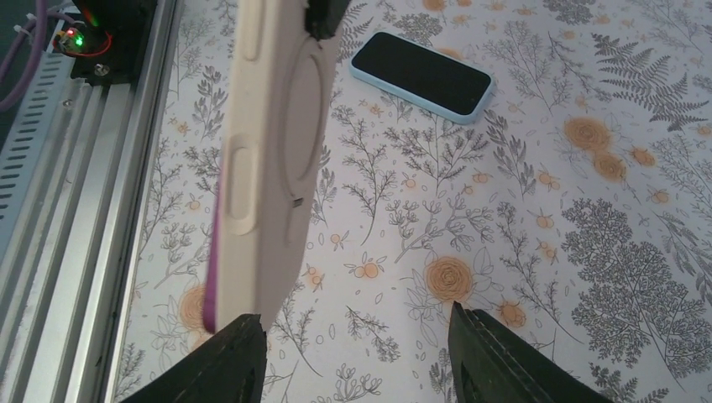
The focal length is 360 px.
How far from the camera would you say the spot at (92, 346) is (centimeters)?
27.8 cm
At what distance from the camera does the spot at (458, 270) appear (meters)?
0.305 m
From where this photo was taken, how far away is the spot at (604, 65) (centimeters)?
41.5 cm
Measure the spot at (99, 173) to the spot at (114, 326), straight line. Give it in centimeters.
15.4 cm
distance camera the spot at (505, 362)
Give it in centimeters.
6.8 cm
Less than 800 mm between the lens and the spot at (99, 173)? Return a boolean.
true
